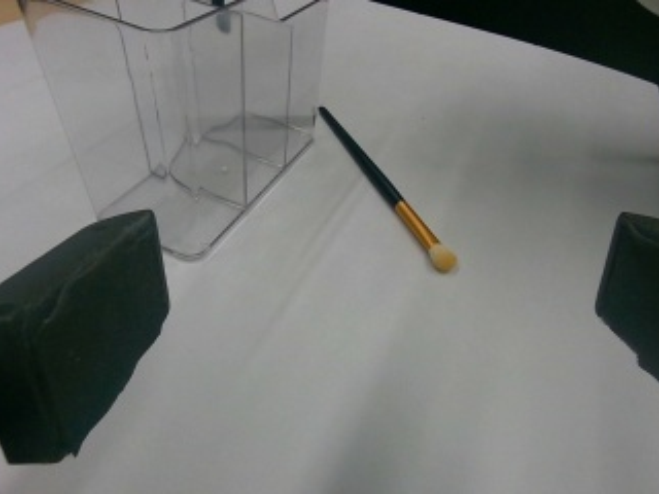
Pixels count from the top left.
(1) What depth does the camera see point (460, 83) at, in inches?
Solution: 14.8 in
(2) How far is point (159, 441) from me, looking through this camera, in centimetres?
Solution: 15.2 cm
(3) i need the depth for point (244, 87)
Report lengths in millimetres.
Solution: 186 mm
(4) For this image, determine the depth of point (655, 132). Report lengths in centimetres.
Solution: 35.5 cm
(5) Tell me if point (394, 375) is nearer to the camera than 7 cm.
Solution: No
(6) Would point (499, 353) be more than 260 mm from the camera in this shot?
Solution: No
